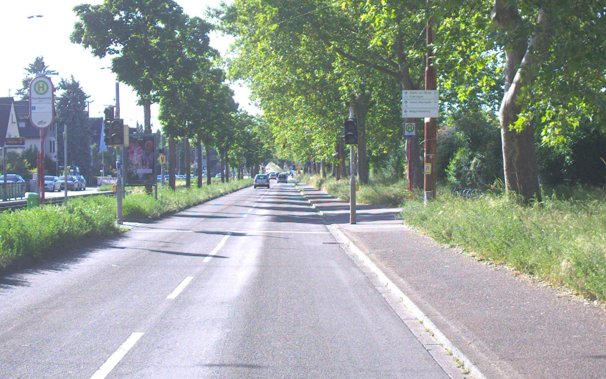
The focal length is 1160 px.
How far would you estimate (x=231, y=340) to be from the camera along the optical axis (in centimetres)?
1060

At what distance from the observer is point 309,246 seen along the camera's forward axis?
23.4 meters

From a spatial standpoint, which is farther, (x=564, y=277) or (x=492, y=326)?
(x=564, y=277)

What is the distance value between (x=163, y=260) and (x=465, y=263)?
5.21 meters

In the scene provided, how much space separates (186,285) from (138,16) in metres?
32.4

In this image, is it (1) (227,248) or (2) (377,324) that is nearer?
(2) (377,324)

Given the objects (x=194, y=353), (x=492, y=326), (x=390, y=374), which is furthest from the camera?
(x=492, y=326)

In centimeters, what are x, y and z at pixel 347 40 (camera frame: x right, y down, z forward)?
(198, -654, 5153)

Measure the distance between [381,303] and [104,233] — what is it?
1291 cm

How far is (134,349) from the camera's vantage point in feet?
32.7

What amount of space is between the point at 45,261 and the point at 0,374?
34.1 ft

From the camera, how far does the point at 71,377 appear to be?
28.6 feet

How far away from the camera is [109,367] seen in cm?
912

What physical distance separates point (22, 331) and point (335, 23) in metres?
32.5

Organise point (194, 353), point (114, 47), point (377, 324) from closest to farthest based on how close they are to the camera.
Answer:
point (194, 353), point (377, 324), point (114, 47)

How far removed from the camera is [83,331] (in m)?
11.1

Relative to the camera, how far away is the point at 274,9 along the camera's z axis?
42.3m

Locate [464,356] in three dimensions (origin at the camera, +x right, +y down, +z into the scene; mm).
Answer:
(1333, 1367, 9610)

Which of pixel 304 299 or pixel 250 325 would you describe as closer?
pixel 250 325

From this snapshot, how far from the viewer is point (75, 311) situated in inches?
492

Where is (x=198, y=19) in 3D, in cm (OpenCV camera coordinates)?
(-440, -707, 4887)

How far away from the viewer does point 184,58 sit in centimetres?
4783

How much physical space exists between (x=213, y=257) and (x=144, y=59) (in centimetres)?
2746
